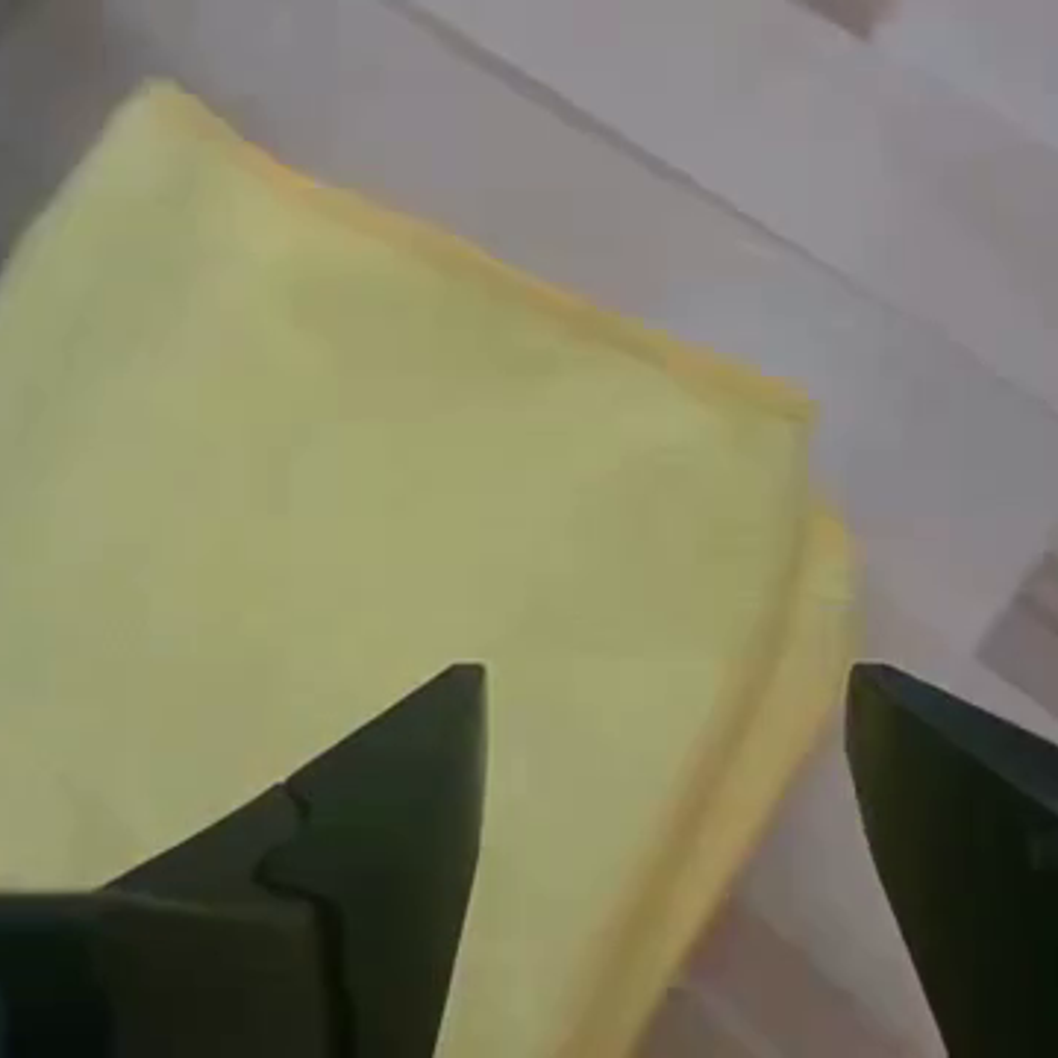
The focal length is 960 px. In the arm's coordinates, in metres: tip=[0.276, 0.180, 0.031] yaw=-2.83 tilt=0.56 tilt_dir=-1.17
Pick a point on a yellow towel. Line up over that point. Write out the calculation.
Yellow towel: pixel (289, 465)
Spot straight below the gripper: (656, 705)
Gap right in the picture ≈ -0.068 m
Gap up in the picture ≈ 0.045 m
Picture right, in the arm's axes = (cos(yaw), sin(yaw)) = (cos(-2.83), sin(-2.83)) = (-0.952, -0.307)
Picture up, in the arm's axes = (-sin(yaw), cos(yaw)) = (0.307, -0.952)
Move = gap right × picture right + gap up × picture up = -0.068 × (-0.952, -0.307) + 0.045 × (0.307, -0.952) = (0.079, -0.022) m
Goal = tip + move = (0.276, 0.180) + (0.079, -0.022) = (0.355, 0.158) m
Distance to move = √(0.079² + (-0.022)²) = 0.082 m
Lined up to begin with (within 0.02 m)? 0.082 ≥ 0.02, so no
